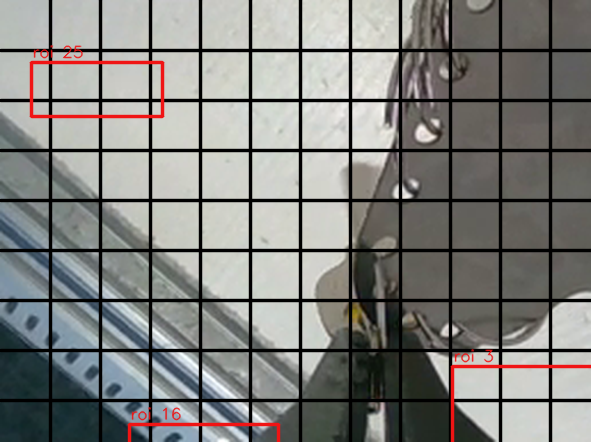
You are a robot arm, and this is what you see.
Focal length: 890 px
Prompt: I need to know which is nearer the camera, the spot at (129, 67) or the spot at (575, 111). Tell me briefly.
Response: The spot at (575, 111) is closer to the camera.

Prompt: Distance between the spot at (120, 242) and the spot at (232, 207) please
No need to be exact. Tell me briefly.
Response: About 6 cm.

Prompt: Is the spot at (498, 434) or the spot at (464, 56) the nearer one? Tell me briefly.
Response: The spot at (464, 56) is nearer.

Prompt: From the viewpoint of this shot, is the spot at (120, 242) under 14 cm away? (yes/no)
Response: no

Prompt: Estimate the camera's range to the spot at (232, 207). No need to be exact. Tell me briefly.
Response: It's about 27 cm away.

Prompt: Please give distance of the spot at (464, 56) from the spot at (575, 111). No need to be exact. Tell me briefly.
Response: Estimated: 2 cm.

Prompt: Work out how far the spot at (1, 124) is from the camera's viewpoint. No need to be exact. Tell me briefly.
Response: 31 cm or so.

